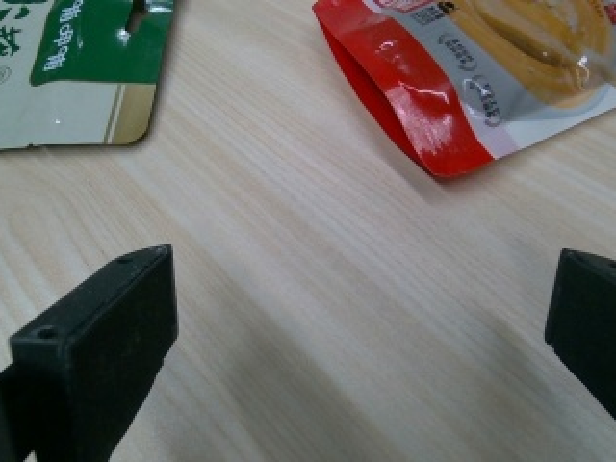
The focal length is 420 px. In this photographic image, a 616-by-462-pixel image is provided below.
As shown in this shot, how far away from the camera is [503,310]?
0.113 m

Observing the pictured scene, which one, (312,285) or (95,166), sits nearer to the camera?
(312,285)

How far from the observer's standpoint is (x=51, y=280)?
0.421ft

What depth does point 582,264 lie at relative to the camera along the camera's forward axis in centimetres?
7.8

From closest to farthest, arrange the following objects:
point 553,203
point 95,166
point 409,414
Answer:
point 409,414
point 553,203
point 95,166

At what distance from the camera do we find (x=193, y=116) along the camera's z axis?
0.504 feet

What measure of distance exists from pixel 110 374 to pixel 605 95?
0.162m

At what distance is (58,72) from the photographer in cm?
16.0

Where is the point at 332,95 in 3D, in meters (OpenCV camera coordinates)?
(0.009, -0.049, 0.152)

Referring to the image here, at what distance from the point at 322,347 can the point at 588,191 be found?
9.4 cm

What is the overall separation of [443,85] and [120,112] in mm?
112

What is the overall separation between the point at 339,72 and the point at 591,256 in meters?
0.110

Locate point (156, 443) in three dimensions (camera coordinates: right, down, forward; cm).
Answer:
(-3.7, 5.3, 10.4)

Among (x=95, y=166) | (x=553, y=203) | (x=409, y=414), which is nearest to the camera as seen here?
(x=409, y=414)

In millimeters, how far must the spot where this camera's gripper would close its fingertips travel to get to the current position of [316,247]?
17

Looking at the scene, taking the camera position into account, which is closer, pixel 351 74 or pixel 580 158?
pixel 580 158

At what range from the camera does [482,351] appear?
0.356 ft

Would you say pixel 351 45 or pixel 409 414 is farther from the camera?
pixel 351 45

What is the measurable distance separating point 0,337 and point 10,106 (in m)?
0.088

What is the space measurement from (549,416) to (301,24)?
161 mm

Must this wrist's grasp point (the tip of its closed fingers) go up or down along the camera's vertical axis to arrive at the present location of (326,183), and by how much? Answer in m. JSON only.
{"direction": "up", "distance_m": 0.022}

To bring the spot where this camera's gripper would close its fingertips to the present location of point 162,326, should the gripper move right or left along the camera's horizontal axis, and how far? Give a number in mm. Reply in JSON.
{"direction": "left", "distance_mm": 40}

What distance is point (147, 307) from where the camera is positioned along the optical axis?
75mm

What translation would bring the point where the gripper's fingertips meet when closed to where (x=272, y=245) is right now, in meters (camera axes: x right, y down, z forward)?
(-0.023, -0.002, 0.016)

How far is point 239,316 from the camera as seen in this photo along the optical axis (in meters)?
0.119

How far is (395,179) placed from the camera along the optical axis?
0.439 ft

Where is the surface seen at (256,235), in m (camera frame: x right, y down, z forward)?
(-0.016, 0.001, 0.129)
